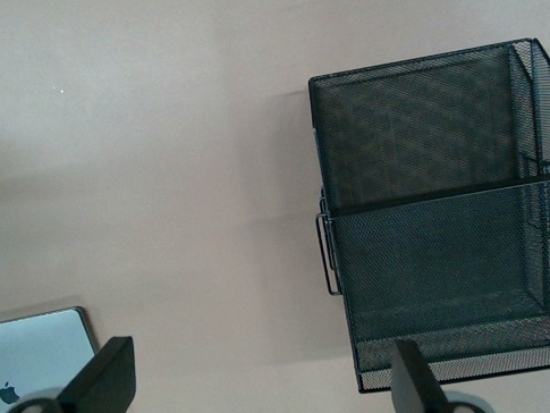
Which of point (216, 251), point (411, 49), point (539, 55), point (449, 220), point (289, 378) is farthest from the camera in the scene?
point (289, 378)

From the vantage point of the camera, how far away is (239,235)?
0.598 metres

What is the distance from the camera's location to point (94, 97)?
0.568 m

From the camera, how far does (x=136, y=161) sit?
0.584m

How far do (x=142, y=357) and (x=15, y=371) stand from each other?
0.190 m

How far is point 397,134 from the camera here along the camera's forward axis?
0.545m

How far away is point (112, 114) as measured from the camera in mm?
571

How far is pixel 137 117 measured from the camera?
569 mm

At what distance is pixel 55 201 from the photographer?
608 millimetres

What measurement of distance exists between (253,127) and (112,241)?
0.251m

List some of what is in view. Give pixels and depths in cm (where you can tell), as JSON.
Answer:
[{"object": "black mesh basket", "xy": [453, 211]}, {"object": "closed silver laptop", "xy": [11, 371], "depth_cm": 66.9}]

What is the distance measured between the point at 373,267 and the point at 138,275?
1.065 ft

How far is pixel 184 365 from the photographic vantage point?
2.149 ft

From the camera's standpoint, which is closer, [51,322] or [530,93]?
[530,93]

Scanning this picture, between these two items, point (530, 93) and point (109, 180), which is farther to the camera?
point (109, 180)

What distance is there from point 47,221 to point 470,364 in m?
0.565

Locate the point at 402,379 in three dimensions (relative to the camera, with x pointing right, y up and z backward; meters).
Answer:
(0.039, -0.053, -0.134)

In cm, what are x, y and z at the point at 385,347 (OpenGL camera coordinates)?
(13.0, -16.7, -51.7)
